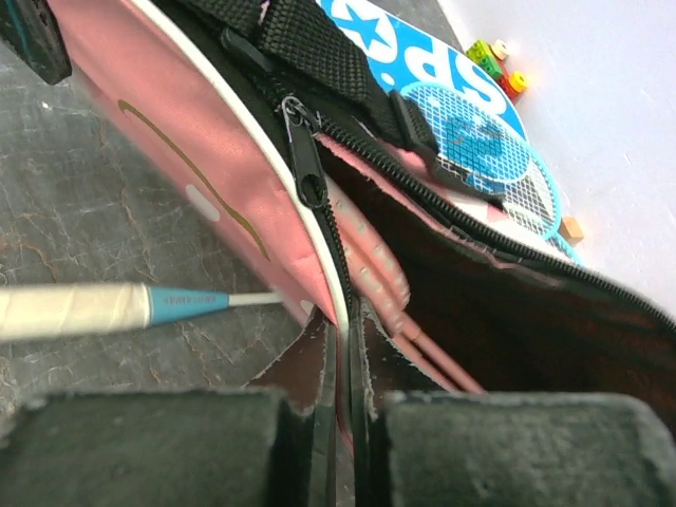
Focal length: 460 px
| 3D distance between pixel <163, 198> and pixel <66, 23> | 17.5 cm. |
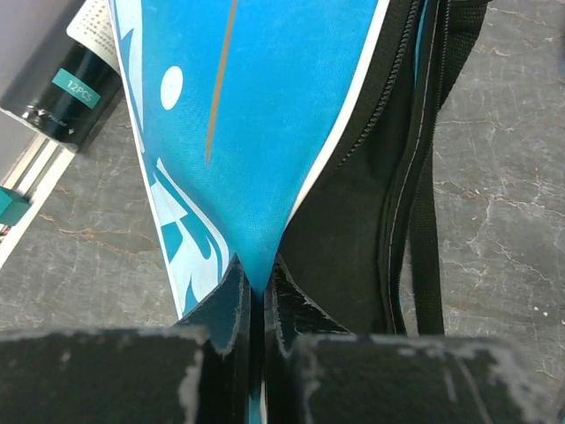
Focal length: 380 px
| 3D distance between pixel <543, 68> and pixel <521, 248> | 15.5 cm. |
